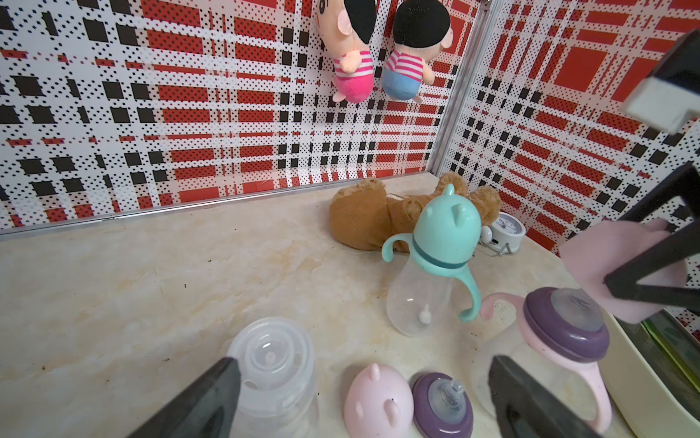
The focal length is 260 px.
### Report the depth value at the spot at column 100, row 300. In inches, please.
12.6 inches

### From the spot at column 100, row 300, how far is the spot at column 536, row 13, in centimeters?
94.1 centimeters

